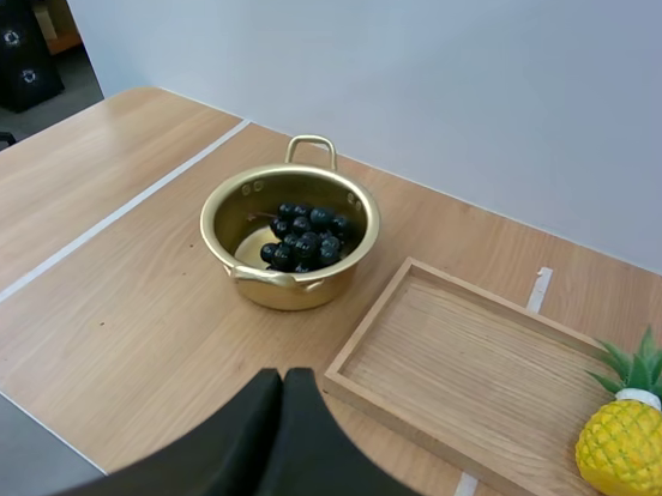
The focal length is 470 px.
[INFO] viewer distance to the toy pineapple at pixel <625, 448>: 29.8 cm.
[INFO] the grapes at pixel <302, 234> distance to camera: 45.3 cm.
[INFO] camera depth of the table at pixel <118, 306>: 44.6 cm.
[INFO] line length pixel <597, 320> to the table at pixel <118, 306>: 46.8 cm.
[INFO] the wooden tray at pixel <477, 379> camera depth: 39.3 cm.
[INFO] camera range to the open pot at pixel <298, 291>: 39.2 cm.
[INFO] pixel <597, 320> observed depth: 45.3 cm.
